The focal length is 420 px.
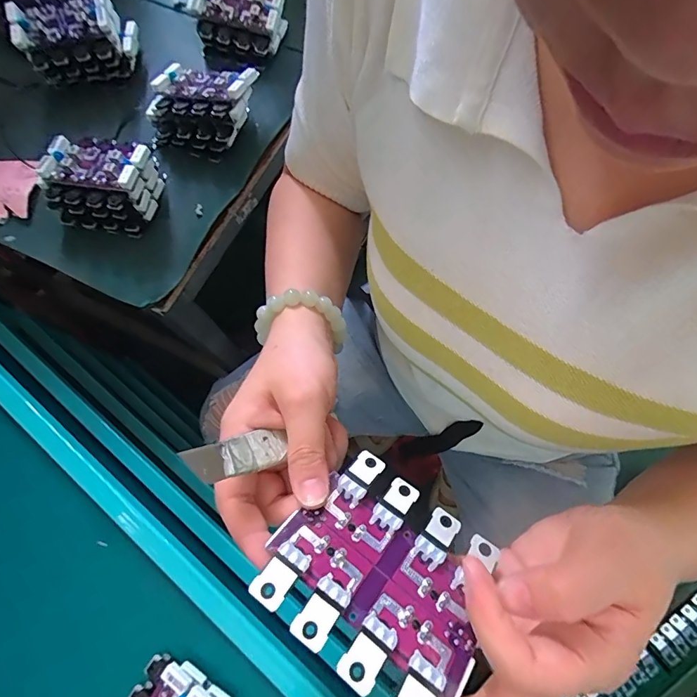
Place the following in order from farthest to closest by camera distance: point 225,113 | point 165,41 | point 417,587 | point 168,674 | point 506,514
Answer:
point 165,41 > point 506,514 > point 225,113 > point 168,674 > point 417,587

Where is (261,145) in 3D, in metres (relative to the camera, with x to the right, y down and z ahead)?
(-0.104, -0.244, 0.509)

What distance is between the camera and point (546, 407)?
0.237 m

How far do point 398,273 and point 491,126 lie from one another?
10.5cm

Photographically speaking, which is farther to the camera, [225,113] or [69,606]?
[69,606]

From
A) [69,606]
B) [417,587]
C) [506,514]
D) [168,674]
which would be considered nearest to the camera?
[417,587]

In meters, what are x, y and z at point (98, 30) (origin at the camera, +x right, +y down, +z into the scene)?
(-0.298, -0.380, 0.513)

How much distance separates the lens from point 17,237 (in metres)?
0.491

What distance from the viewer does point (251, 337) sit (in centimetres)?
93.7

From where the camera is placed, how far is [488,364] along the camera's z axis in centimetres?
25.1

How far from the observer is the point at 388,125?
0.235 m

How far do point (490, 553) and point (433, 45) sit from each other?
24.1 cm

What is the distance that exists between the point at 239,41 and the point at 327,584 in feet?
2.029

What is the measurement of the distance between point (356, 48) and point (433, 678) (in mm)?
298

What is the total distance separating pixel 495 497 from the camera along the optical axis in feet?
1.722

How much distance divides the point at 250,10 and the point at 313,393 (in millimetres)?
539

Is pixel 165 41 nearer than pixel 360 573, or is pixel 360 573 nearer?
pixel 360 573

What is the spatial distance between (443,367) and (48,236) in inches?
18.96

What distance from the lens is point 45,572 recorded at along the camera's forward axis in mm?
935

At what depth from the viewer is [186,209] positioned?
49.6 centimetres

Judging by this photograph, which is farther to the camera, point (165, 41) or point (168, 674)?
point (165, 41)

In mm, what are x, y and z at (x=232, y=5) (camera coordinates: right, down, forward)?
(-144, -426, 526)

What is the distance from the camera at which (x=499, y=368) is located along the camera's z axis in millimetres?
247
